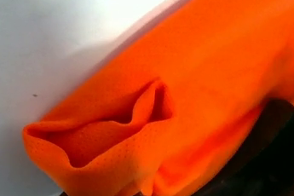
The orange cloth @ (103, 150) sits 1.3in from the gripper's fingertips.
